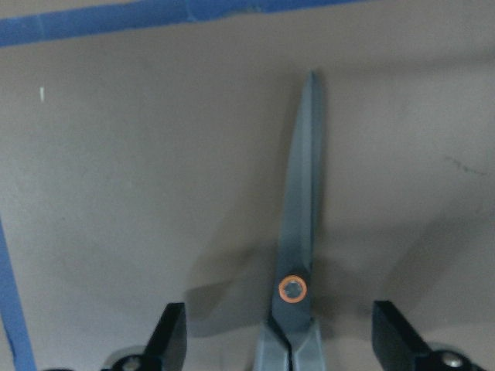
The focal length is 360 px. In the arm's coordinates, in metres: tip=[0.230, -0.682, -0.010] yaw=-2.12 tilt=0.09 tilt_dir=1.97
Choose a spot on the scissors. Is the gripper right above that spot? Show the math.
Scissors: at (298, 246)
Where the gripper would land: (277, 315)
Gap right in the picture ≈ 0.008 m
Gap up in the picture ≈ 0.037 m
Picture right, in the arm's axes = (cos(yaw), sin(yaw)) = (cos(-2.12), sin(-2.12)) = (-0.522, -0.853)
Picture up, in the arm's axes = (-sin(yaw), cos(yaw)) = (0.853, -0.522)
Move = gap right × picture right + gap up × picture up = 0.008 × (-0.522, -0.853) + 0.037 × (0.853, -0.522) = (0.027, -0.026) m
Target = tip + move = (0.230, -0.682) + (0.027, -0.026) = (0.257, -0.708) m
Distance to move = √(0.027² + (-0.026)²) = 0.037 m
Lined up (within 0.02 m)? 0.037 ≥ 0.02, so no
